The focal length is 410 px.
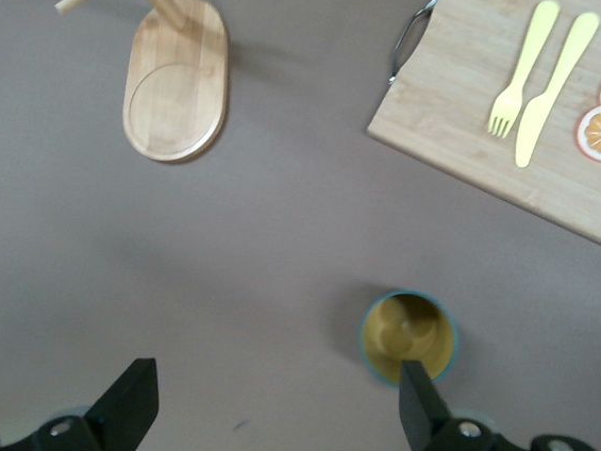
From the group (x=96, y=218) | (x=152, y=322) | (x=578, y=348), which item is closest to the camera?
(x=578, y=348)

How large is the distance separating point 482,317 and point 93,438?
40.4cm

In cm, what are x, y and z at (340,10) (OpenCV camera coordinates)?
(4.9, -26.2, 50.0)

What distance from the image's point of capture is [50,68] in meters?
0.577

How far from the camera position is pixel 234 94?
0.514m

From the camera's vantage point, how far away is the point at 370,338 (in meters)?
0.436

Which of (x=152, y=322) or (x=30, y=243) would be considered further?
(x=30, y=243)

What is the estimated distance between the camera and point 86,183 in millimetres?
541

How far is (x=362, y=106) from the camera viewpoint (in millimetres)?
479

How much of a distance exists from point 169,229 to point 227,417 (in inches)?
9.07

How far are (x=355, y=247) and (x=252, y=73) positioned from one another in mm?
250

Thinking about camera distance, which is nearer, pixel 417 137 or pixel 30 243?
pixel 417 137

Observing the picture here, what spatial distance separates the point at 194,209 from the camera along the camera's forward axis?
19.87 inches

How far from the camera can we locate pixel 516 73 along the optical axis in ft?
1.391

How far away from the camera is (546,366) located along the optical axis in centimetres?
40.5

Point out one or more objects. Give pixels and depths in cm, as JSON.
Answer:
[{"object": "wooden rack", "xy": [173, 80], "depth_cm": 52.2}]

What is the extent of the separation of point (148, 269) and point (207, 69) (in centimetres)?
25.8

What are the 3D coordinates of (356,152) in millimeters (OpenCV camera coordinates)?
(65, -83, 473)
